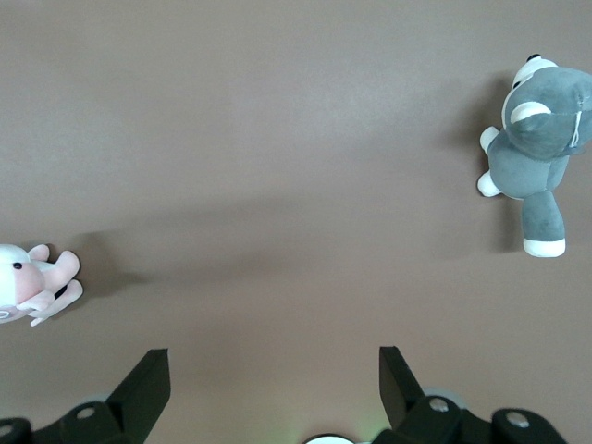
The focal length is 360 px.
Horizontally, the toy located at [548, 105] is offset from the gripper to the right.
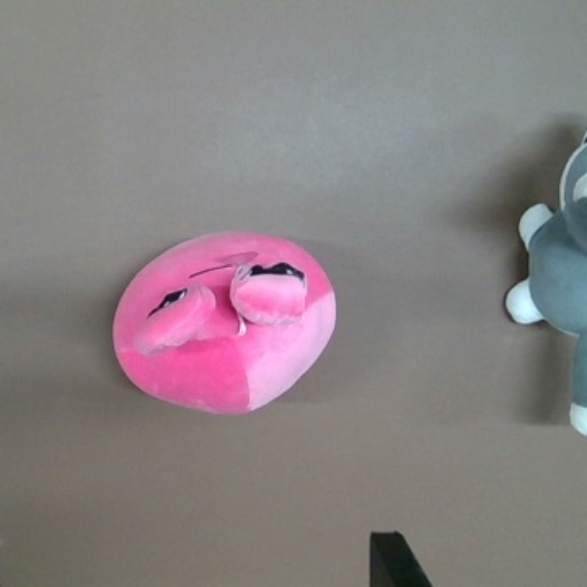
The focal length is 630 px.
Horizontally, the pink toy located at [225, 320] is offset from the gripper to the right.
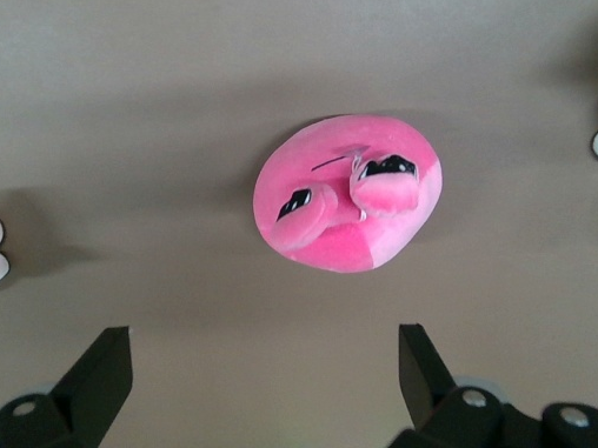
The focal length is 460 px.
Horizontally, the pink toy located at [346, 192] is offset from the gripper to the right.
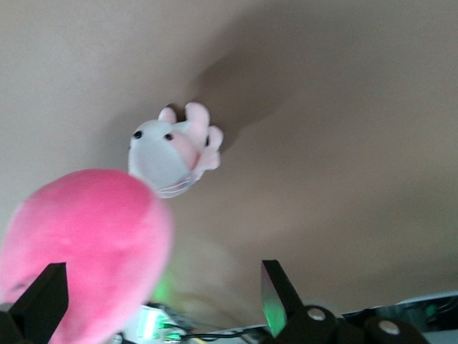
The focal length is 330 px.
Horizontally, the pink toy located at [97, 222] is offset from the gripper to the left.
